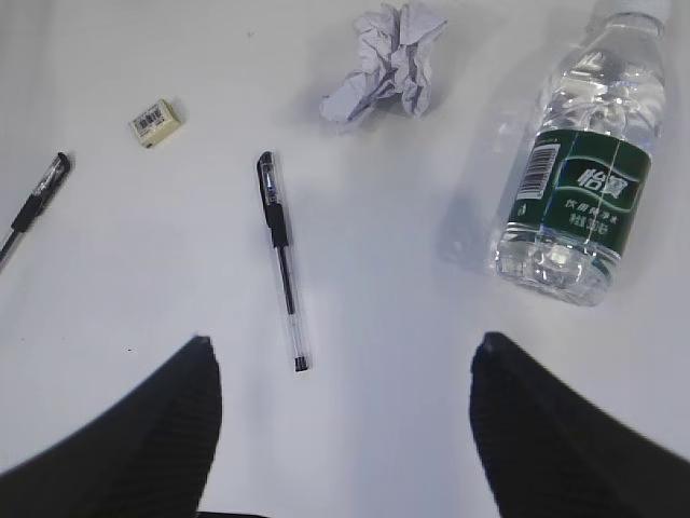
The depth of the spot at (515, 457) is 94 mm.
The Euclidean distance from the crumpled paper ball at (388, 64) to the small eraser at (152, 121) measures 184 mm.
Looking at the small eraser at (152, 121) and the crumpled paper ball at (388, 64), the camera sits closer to the crumpled paper ball.
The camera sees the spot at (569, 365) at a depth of 309 mm.
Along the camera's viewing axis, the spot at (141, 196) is 398 mm out.
